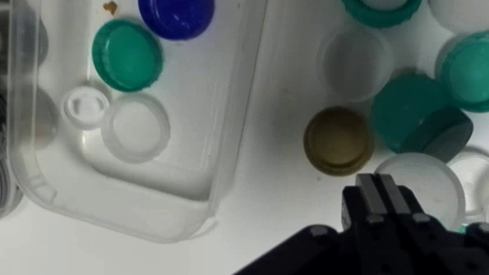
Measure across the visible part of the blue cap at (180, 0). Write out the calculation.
Physical size ~ 4.2 cm
Edge pixels: (138, 0), (214, 0)
Apparent size = 214 - 138 = 76 px
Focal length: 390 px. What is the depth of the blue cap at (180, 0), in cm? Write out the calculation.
Depth = focal length * physical size / apparent size = 390 * 4.2 / 76 = 21.6 cm
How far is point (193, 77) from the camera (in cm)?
23.6
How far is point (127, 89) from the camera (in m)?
0.235
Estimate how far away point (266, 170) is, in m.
0.242
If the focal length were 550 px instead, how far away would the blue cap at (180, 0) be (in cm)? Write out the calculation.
Depth = focal length * physical size / apparent size = 550 * 4.2 / 76 = 30.4 cm
